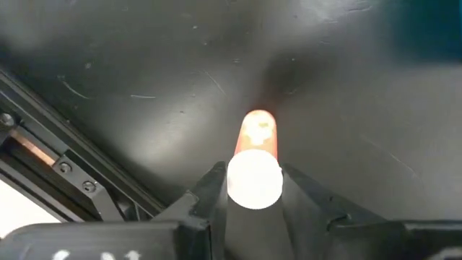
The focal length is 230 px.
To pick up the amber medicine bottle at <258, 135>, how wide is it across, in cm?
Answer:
A grasp on the amber medicine bottle at <258, 135> requires a jaw opening of about 1.9 centimeters.
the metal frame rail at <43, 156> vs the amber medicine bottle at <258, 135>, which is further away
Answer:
Comparing the metal frame rail at <43, 156> with the amber medicine bottle at <258, 135>, the object at greater depth is the metal frame rail.
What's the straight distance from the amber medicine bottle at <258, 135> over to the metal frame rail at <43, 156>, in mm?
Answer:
The straight-line distance between the amber medicine bottle at <258, 135> and the metal frame rail at <43, 156> is 169 millimeters.
